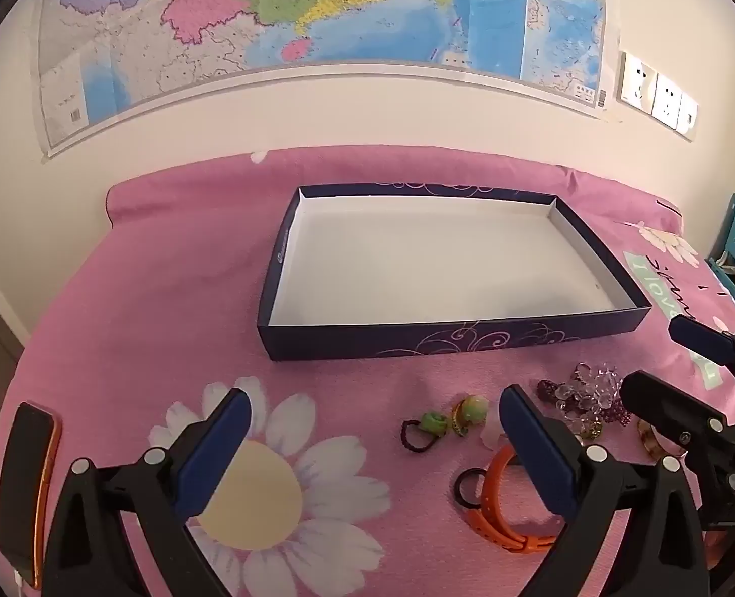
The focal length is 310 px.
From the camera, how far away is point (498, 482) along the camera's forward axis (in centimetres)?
11.9

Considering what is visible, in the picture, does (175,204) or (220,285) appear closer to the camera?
(220,285)

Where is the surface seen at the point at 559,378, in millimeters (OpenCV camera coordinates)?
(126, 53, 170)

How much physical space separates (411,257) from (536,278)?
0.369ft

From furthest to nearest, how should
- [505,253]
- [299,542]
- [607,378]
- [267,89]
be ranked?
[267,89]
[505,253]
[607,378]
[299,542]

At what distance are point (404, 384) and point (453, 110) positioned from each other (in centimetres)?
33.7

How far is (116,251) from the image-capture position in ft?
0.913

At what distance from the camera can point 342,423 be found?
0.155 m

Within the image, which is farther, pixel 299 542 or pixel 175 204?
pixel 175 204

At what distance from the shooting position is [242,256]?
259 millimetres

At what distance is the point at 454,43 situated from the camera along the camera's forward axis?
263 millimetres

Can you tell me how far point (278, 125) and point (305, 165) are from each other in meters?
0.066

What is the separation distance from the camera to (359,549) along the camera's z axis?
106 millimetres

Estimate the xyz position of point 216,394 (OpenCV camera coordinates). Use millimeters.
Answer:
(-91, 57, 163)

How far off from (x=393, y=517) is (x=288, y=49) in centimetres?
43.6

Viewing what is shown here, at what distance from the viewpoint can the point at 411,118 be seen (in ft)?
1.104

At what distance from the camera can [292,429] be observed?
151 millimetres
